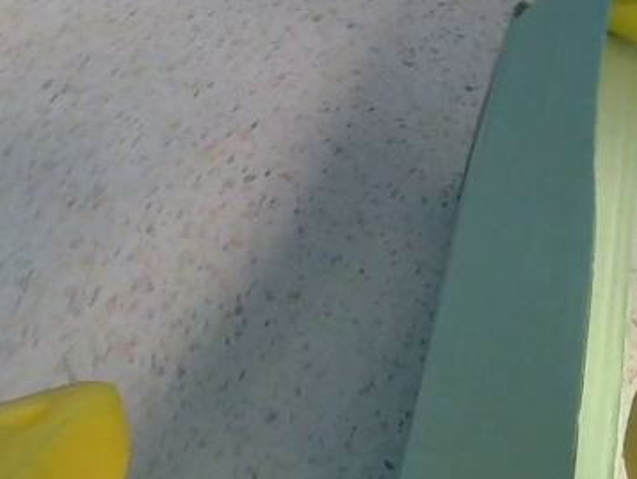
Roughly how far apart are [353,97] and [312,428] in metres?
0.148

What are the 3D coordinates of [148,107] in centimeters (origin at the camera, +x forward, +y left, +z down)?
(30.8, 7.5, -5.9)

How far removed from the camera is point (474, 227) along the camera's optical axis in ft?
0.539

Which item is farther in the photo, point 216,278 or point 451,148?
point 451,148

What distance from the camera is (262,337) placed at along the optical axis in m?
0.256

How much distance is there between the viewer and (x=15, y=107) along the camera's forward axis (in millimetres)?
306

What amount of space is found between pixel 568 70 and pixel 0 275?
0.214 metres

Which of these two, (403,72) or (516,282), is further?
(403,72)

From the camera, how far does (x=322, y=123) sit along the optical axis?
1.001 ft

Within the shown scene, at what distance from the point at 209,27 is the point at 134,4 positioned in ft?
0.135

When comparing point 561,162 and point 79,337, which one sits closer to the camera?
point 561,162

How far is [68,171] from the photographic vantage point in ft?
0.953

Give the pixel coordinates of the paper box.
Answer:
(516, 328)

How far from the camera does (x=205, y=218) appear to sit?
28.0 cm

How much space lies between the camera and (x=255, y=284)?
0.873 feet

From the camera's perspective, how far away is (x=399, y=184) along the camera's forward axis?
290 mm

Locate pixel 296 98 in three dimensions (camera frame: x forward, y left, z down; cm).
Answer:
(31.2, 1.0, -6.4)

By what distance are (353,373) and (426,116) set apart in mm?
123
